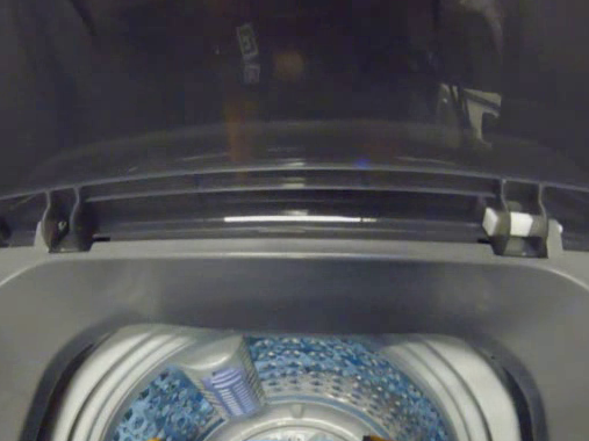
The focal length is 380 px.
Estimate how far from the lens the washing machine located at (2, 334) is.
Approx. 148mm

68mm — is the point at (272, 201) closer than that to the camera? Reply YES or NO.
NO

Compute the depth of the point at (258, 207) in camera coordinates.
Approx. 159mm

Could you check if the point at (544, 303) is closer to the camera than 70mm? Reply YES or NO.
NO

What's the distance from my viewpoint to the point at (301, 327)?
Approx. 166mm

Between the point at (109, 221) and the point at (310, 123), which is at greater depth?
The point at (109, 221)

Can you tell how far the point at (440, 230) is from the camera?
Approx. 148mm

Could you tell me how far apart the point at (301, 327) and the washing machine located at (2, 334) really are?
Approx. 158mm

